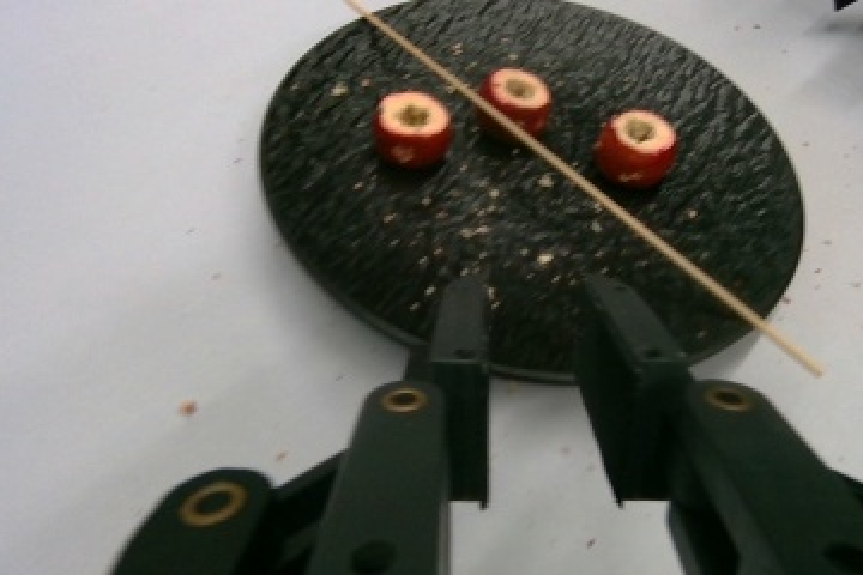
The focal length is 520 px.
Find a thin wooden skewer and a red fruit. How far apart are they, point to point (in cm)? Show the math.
Thin wooden skewer: at (586, 185), depth ≈ 20.8 cm
Red fruit: at (413, 118), depth ≈ 20.2 cm
Offset in the image plane ≈ 7.3 cm
Depth offset = 20.8 - 20.2 = 0.6 cm
Total distance = sqrt(offset in the image plane^2 + depth offset^2) = sqrt(7.3^2 + 0.6^2) = 7.3 cm
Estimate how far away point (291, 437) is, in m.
0.152
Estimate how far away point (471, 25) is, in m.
0.250
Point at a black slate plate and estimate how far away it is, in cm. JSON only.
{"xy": [391, 231], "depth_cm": 18.1}
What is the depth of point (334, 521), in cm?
5.2
